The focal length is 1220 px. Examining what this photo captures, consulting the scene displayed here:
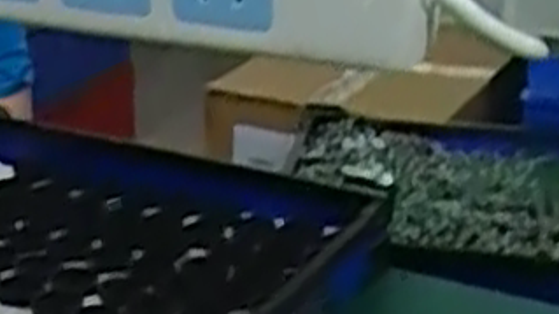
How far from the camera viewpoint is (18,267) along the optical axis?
1.308 metres

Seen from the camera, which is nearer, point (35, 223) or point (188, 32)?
point (188, 32)

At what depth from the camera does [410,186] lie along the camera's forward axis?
155.8cm

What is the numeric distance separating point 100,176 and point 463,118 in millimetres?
616

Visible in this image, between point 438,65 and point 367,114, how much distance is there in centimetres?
16.1

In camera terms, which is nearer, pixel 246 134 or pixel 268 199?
pixel 268 199

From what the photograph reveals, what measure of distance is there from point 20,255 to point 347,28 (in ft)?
3.371

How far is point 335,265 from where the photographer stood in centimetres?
129.4

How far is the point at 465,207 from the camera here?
1.525 m

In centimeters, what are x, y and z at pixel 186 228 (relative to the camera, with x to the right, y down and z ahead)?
(-10.5, 8.2, 138.6)

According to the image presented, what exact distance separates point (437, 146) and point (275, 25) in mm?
1366

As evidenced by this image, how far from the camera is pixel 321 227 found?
1394 millimetres

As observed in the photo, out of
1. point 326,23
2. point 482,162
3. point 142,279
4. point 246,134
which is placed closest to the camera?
point 326,23

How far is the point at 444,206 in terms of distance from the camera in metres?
1.525

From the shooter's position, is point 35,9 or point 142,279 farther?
point 142,279

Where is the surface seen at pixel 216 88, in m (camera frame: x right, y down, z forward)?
(-0.104, -0.113, 2.026)

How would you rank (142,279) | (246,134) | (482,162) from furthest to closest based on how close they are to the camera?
(246,134) → (482,162) → (142,279)

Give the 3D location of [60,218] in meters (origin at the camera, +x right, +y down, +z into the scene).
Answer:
(-0.253, 0.071, 1.403)

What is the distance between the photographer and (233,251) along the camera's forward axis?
1.354m

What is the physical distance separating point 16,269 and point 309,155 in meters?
0.521

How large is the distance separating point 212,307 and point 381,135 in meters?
0.514

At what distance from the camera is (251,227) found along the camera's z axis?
4.512 ft

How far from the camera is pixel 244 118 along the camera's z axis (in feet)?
6.330
